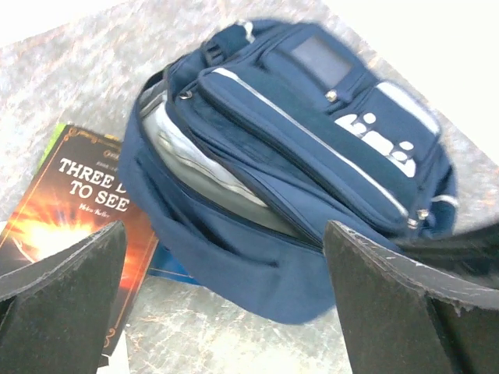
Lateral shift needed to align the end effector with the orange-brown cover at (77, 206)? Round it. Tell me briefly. Best guess: 16 cm to the left.
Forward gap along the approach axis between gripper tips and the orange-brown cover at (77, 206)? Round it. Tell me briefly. The orange-brown cover at (77, 206) is 13 cm ahead.
